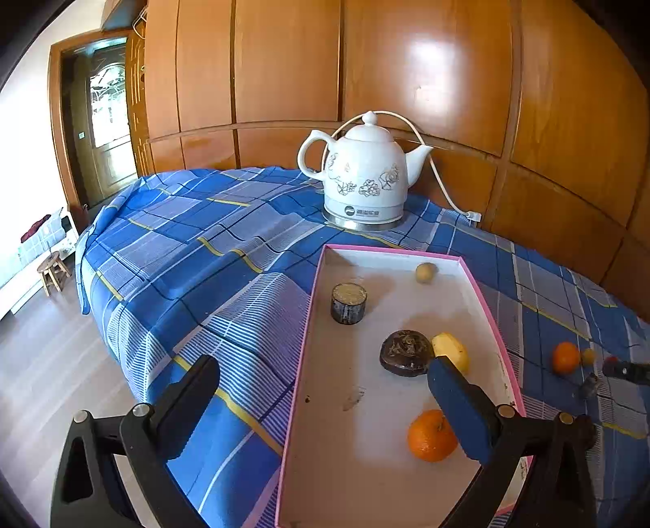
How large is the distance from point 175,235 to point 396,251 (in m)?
0.386

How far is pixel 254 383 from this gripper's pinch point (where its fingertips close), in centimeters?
8.1

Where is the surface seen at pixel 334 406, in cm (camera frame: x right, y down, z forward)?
(0.9, 9.8, 18.1)

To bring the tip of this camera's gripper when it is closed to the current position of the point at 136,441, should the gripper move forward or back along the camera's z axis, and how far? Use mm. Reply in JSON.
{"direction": "back", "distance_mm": 85}

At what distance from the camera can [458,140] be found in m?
0.395

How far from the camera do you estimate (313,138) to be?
37.7 centimetres

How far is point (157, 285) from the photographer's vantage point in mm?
280

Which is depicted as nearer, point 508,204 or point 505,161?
point 505,161

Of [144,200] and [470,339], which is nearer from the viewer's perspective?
[470,339]

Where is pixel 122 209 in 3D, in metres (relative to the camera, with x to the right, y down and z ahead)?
(-0.584, -0.215, 0.530)

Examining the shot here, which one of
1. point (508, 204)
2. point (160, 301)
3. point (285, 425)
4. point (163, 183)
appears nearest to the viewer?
point (285, 425)

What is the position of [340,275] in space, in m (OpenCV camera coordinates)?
(0.021, -0.010, 0.305)

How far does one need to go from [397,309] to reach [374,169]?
21.7cm

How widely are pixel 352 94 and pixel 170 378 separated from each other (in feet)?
2.027

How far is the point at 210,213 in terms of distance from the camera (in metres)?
0.466

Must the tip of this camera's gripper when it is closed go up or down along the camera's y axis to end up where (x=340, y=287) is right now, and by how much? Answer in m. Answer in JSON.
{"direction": "up", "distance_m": 0.030}

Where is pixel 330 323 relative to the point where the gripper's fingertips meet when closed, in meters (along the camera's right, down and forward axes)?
(0.008, 0.005, 0.117)

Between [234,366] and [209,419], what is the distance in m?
0.053

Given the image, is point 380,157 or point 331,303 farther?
point 380,157

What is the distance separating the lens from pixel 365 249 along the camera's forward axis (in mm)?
309

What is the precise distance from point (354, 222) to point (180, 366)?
33.0cm

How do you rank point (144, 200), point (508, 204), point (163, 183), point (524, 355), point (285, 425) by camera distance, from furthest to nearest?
point (163, 183), point (144, 200), point (508, 204), point (524, 355), point (285, 425)

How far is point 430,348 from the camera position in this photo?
0.195 m

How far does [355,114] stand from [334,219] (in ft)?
0.946

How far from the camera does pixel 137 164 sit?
1.827 meters

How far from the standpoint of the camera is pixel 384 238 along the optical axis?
0.379 meters

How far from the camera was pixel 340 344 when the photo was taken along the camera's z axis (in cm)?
22.9
